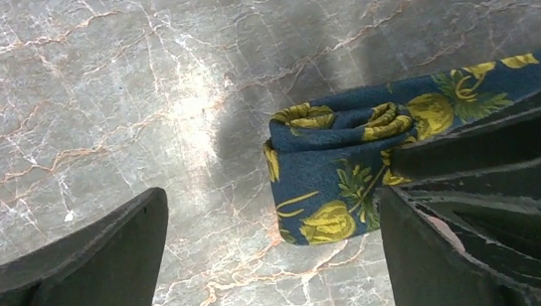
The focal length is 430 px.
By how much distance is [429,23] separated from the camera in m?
0.185

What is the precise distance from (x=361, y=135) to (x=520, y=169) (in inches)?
2.45

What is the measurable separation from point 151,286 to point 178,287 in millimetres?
99

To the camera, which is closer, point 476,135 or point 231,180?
point 476,135

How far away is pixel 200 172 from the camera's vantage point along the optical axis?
0.208 m

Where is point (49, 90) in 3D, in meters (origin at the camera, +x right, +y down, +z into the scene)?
(-0.104, -0.029, 0.202)

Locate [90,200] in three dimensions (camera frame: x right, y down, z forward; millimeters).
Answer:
(-89, 23, 214)

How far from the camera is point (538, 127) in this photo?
0.124 metres

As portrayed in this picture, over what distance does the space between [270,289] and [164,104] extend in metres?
0.106

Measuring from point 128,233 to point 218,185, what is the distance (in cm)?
9.9

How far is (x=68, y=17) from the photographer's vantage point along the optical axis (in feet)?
0.635

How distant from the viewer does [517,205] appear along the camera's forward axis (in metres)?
0.105

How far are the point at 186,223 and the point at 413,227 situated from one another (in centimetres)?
13.1

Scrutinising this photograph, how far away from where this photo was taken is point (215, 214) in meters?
0.213

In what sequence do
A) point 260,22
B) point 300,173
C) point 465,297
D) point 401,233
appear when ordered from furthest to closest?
point 260,22 → point 300,173 → point 401,233 → point 465,297

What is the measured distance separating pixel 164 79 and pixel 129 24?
0.094 feet

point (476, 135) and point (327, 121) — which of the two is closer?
point (476, 135)

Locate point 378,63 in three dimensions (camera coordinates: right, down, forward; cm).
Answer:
(4.8, -4.0, 19.1)

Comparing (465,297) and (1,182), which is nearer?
(465,297)

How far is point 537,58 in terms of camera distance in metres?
0.176

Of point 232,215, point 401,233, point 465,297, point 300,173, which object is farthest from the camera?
point 232,215

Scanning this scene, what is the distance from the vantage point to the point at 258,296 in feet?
0.729

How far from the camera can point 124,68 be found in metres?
0.198
